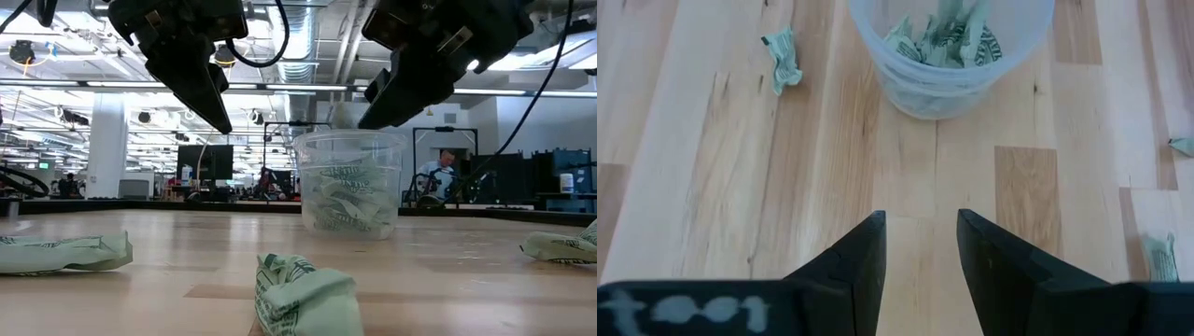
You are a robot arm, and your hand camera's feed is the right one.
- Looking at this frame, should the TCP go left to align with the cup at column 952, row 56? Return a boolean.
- false
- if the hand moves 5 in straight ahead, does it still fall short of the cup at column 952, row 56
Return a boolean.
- false
